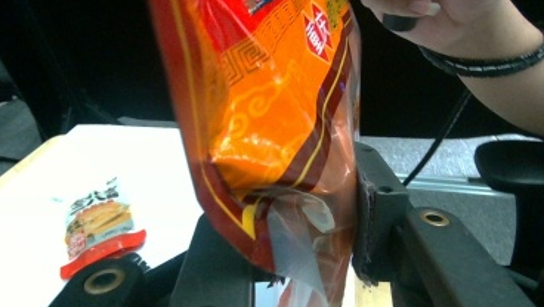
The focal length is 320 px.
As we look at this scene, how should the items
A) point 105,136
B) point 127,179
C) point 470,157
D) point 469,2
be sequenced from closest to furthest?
point 469,2
point 127,179
point 105,136
point 470,157

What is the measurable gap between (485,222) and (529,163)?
940 millimetres

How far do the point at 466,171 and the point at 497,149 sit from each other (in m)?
1.116

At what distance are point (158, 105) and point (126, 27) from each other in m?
0.324

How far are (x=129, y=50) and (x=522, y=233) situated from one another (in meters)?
1.305

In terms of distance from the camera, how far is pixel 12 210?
1.420 feet

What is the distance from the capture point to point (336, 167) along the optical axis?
78mm

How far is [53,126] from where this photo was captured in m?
1.418

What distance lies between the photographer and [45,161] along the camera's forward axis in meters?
0.520

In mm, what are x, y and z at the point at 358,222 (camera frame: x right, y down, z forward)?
(23, 18, 84)

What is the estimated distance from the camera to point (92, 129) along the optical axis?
593 millimetres

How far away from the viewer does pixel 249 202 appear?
0.063m

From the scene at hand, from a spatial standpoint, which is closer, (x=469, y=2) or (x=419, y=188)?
(x=469, y=2)

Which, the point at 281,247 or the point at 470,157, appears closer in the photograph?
the point at 281,247

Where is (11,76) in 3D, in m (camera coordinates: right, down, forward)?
(-0.988, -0.294, 1.239)

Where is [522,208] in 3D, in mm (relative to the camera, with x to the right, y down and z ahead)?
(296, 65, 367)

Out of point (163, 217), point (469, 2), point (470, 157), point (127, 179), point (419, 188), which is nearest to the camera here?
point (469, 2)

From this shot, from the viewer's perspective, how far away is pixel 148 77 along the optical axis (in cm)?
129.6

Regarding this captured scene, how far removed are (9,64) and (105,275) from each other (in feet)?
5.048

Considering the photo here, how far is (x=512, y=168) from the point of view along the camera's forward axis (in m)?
0.353

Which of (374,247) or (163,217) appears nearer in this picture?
(374,247)

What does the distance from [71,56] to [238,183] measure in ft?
5.042

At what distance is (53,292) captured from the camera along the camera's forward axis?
0.329 meters
